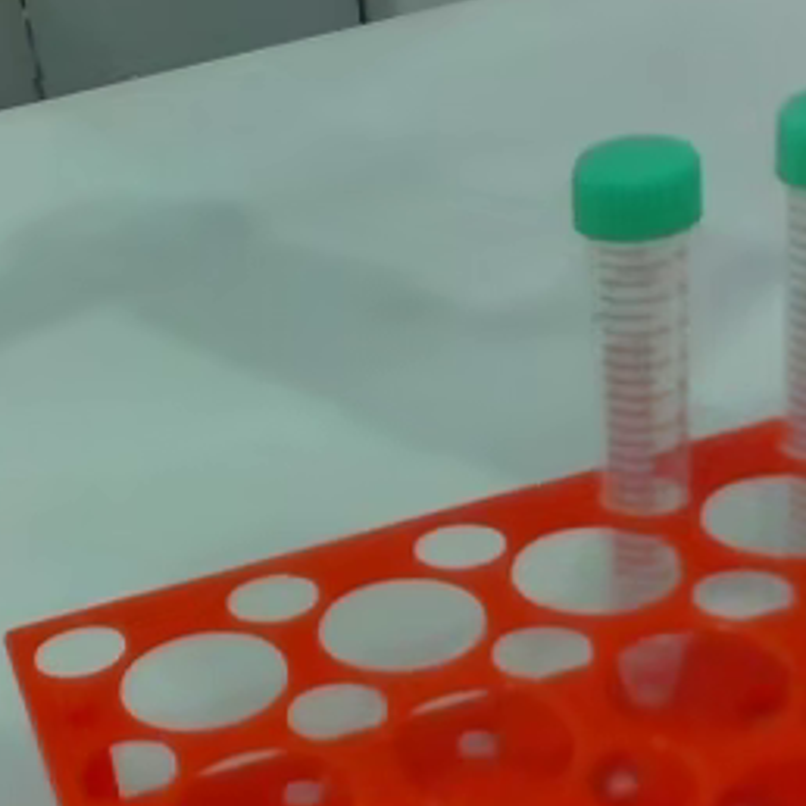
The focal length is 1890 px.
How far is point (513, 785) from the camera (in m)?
0.316
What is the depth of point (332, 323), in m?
0.588
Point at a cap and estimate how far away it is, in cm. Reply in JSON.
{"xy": [632, 182], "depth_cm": 33.0}
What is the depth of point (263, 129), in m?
0.730
